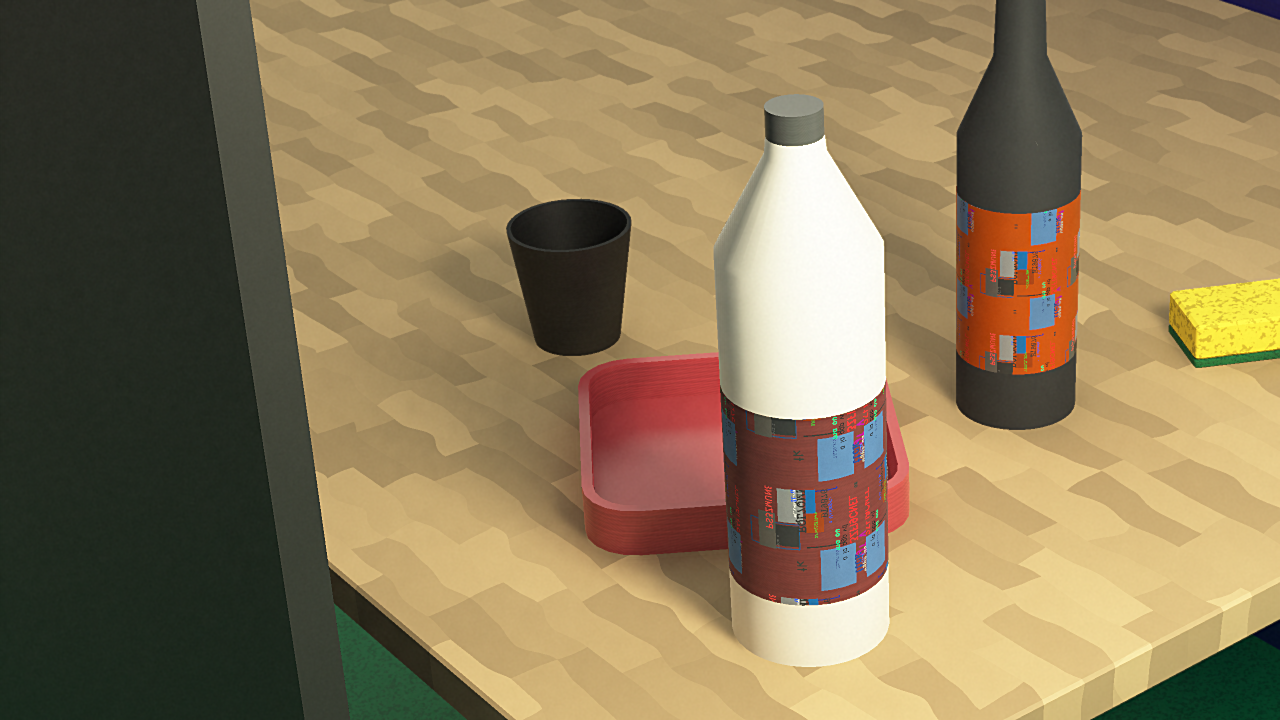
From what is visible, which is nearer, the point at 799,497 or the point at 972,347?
the point at 799,497

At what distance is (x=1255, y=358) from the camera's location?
1.619 m

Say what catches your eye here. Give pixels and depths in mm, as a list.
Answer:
- cup (574, 280): 1647 mm

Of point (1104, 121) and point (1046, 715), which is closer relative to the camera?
point (1046, 715)

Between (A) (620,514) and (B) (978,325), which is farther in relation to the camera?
(B) (978,325)

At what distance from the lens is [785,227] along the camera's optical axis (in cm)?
123.9

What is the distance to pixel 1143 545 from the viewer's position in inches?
56.46

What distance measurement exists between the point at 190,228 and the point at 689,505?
1.856 feet

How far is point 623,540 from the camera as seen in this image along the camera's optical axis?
145.3cm

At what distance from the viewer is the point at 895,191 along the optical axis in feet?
6.206

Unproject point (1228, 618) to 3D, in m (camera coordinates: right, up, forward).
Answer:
(0.328, -0.144, 1.379)

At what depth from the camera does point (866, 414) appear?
1288mm

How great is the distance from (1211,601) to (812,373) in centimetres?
28.9

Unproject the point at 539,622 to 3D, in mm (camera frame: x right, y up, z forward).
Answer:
(-57, -149, 1401)

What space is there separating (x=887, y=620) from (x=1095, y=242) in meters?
0.518

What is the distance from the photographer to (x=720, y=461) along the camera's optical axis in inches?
60.69

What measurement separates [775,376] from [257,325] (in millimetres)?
405

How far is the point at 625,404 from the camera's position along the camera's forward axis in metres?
1.614
